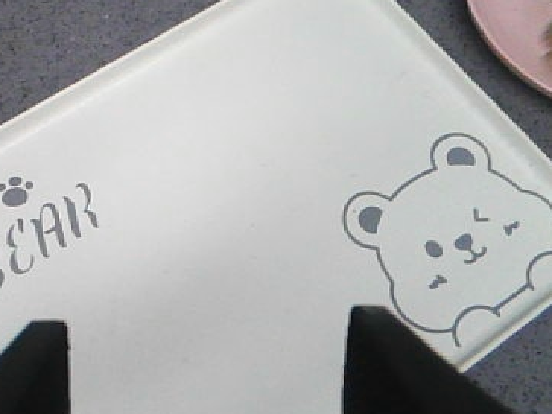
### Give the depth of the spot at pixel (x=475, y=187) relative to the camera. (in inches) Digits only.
17.9

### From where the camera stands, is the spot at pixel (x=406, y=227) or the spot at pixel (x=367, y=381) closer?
spot at pixel (x=367, y=381)

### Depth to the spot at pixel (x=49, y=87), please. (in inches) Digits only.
17.9

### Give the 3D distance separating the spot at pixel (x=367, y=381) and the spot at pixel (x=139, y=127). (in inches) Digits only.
14.0

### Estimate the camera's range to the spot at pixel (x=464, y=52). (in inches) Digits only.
19.5

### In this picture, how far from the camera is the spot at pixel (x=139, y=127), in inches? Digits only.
17.5

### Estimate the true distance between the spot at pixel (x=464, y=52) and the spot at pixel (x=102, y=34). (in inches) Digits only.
9.2

